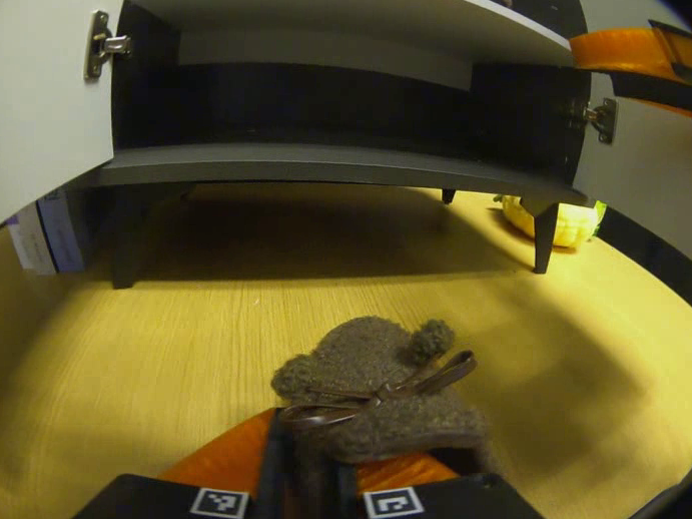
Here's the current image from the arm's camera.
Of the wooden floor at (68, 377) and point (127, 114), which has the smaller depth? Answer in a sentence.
The wooden floor at (68, 377) is closer to the camera.
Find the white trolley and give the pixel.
I don't see any white trolley in this image.
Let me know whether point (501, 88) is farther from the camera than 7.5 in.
Yep
